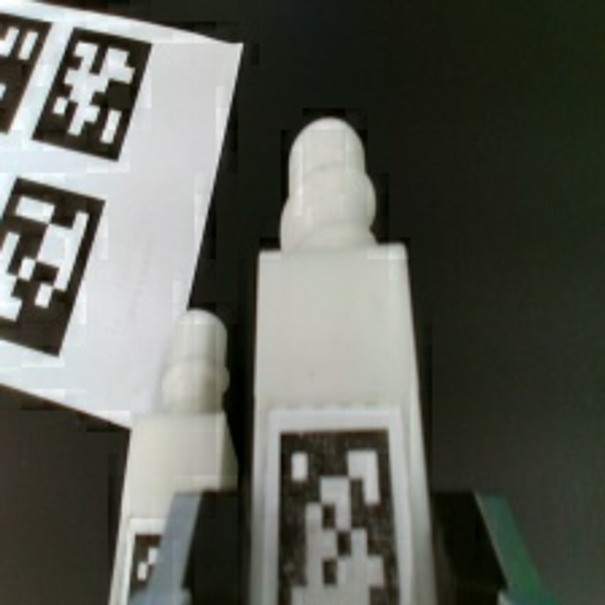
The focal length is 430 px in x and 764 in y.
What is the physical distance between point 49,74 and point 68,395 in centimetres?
10.6

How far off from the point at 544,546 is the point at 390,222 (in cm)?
9.3

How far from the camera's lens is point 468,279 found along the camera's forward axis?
0.186 m

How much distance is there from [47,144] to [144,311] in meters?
0.076

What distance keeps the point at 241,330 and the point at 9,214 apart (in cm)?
11.3

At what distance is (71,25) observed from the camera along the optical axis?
0.756 feet

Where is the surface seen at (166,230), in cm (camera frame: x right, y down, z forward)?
(-6.4, -1.7, 19.4)

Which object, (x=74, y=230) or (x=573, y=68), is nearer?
(x=74, y=230)

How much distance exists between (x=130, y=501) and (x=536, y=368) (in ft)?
0.504

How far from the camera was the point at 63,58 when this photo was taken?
0.223 metres

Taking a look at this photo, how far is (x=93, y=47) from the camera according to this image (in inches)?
8.87

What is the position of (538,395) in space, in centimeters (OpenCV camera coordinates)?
(9.2, 2.2, 17.0)

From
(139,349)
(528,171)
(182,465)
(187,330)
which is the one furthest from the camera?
(528,171)

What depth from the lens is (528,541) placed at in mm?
155

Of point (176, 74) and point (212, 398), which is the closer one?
point (212, 398)

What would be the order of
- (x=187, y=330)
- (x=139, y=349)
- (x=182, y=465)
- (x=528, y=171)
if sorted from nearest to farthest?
(x=182, y=465) < (x=187, y=330) < (x=139, y=349) < (x=528, y=171)

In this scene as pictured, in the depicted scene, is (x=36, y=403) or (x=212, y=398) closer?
(x=212, y=398)

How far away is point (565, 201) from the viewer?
0.196 metres

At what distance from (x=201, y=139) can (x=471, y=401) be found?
5.50 inches

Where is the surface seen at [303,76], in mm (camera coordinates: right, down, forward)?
(-2, -64, 219)

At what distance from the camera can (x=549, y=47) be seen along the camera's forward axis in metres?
0.224

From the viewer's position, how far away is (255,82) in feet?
0.717

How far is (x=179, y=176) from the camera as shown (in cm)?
20.2
